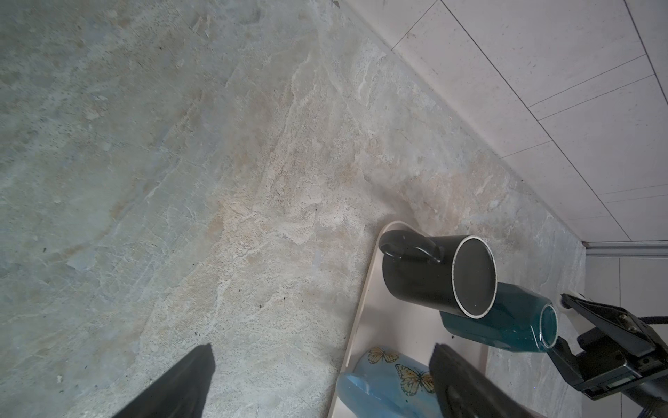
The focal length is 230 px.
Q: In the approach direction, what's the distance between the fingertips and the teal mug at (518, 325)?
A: Roughly 13.8cm.
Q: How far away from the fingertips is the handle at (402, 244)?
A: I estimate 17.8cm.
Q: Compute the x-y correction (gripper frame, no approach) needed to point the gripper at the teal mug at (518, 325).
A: You'd move 24.4cm right and 14.6cm down.
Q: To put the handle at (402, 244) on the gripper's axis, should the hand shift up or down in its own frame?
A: It's down.
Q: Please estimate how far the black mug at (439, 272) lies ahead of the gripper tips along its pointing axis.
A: Something like 12.8cm.
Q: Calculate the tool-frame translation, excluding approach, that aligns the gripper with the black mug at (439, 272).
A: It's 12.1cm right and 6.1cm down.
